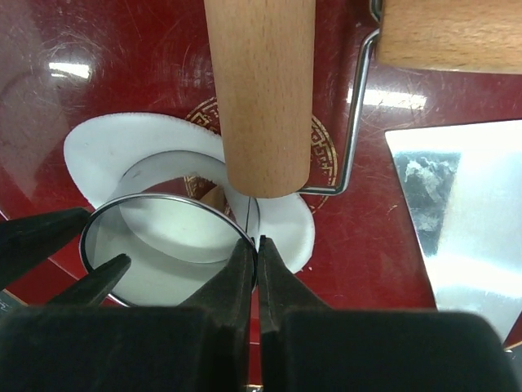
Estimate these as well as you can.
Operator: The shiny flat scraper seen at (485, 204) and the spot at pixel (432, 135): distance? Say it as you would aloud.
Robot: four centimetres
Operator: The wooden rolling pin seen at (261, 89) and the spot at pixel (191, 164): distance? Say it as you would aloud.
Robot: six centimetres
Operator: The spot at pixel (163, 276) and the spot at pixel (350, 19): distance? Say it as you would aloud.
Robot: thirteen centimetres
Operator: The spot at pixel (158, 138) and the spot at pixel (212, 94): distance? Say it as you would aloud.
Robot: three centimetres
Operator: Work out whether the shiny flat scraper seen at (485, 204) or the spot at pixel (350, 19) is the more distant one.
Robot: the shiny flat scraper seen at (485, 204)
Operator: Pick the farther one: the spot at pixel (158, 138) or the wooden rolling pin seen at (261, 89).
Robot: the spot at pixel (158, 138)
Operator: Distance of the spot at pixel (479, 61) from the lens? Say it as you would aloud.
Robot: nine centimetres
